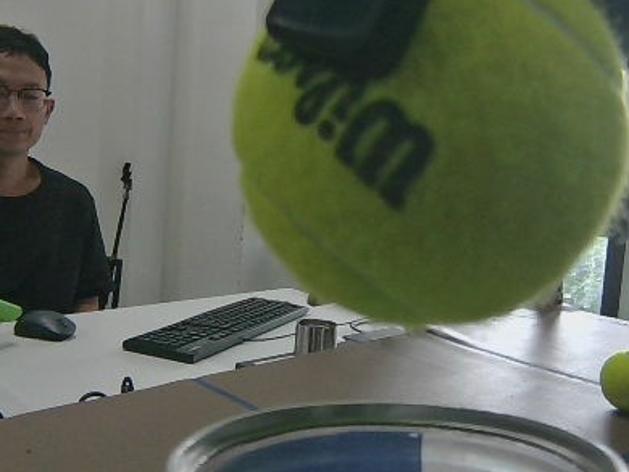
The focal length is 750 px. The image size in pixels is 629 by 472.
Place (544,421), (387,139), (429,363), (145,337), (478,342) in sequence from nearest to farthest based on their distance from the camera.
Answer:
(387,139) < (544,421) < (429,363) < (478,342) < (145,337)

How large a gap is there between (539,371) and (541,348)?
118 mm

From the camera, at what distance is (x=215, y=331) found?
138.6 centimetres

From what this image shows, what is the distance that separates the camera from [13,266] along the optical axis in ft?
5.34

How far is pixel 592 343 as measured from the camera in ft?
3.69

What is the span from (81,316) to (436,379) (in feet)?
2.84

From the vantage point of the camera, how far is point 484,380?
0.90 m

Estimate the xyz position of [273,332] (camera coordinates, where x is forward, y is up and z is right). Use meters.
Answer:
(1.467, -0.188, -0.080)

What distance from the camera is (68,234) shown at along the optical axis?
172.0cm

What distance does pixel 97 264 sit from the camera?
1.79 metres

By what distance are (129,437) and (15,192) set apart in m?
1.13

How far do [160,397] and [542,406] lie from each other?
0.41 m

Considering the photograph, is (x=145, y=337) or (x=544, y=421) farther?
(x=145, y=337)

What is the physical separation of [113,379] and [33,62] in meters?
0.77

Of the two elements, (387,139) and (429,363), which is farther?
(429,363)

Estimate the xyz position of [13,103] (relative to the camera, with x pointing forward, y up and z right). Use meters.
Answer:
(1.540, 0.270, -0.612)

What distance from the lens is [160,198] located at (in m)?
2.83

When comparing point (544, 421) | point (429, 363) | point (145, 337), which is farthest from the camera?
point (145, 337)

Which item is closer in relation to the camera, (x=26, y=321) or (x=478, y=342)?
(x=478, y=342)

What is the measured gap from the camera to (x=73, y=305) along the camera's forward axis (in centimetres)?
175.7

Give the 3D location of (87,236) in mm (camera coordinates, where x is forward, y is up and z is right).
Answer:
(1768, 0, -528)

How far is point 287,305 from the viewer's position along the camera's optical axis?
1645 millimetres
